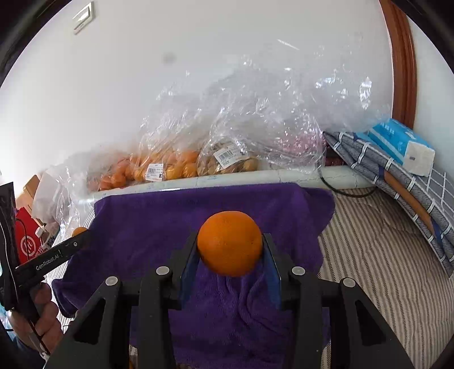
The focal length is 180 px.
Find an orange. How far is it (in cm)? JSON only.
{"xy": [229, 238], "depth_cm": 9.7}
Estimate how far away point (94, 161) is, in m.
0.311
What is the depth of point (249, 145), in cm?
25.8
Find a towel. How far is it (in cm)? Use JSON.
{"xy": [229, 324], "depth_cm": 12.8}
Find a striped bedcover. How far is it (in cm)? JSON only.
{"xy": [371, 242], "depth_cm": 15.8}
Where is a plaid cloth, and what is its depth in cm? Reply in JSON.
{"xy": [365, 156], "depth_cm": 18.9}
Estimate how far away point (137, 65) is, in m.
0.272
